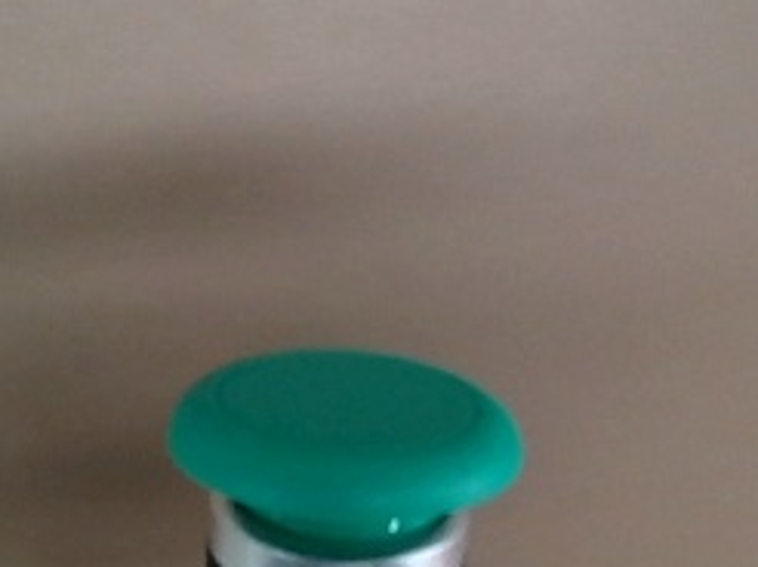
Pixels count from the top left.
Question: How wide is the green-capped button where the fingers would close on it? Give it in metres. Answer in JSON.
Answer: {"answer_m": 0.041}

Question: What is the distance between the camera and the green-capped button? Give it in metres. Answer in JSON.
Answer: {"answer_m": 0.135}

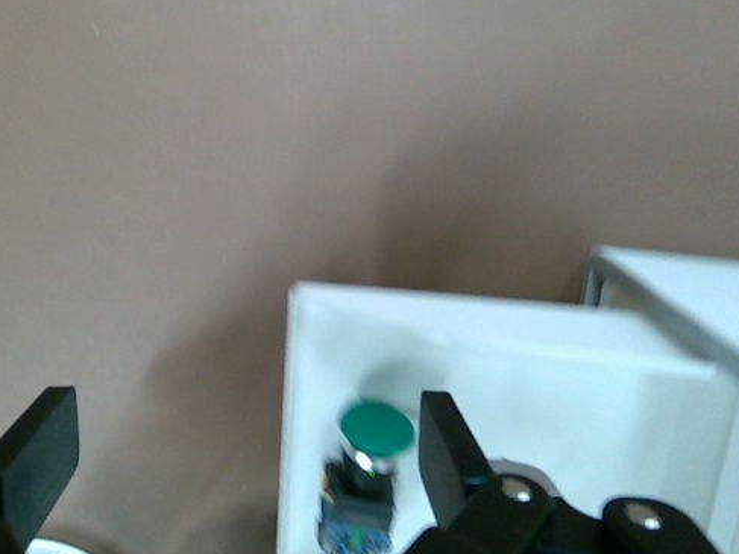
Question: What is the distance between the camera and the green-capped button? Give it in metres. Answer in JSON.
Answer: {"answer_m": 0.283}

